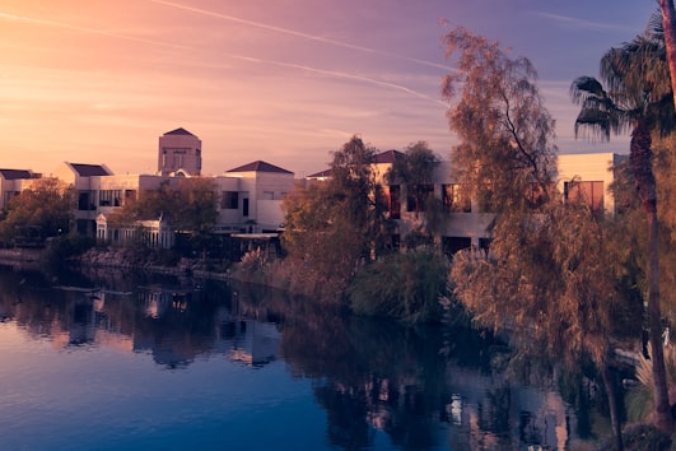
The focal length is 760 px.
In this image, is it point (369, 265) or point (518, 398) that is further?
point (369, 265)

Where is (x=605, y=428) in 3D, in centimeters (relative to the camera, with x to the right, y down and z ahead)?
(851, 643, 2598)

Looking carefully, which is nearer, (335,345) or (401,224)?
(335,345)

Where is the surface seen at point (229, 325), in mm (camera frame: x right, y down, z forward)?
(-6879, 6234, 48280)

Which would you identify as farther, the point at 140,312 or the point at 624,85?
the point at 140,312

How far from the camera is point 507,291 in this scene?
75.7 feet

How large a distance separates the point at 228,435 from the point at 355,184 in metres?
32.6

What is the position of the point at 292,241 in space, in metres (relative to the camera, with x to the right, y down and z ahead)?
(-3.72, 1.21, 60.70)

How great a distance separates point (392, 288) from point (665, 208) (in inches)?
818

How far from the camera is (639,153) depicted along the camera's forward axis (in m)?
22.9

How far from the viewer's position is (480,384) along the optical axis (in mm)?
34165

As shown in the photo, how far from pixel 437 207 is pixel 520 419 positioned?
94.4 feet

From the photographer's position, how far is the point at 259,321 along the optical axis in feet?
164

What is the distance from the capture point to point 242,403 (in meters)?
30.4

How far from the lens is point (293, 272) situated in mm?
60334

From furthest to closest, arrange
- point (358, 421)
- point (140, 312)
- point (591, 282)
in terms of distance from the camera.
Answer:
1. point (140, 312)
2. point (358, 421)
3. point (591, 282)

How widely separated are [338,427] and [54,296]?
37356 millimetres

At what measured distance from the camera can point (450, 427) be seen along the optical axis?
27.8 metres

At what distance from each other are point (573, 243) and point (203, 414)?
14736mm

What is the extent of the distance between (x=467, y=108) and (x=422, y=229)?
109ft

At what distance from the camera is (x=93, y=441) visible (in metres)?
24.7

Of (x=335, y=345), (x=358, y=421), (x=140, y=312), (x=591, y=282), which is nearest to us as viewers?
(x=591, y=282)

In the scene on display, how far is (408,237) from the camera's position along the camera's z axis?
5682cm
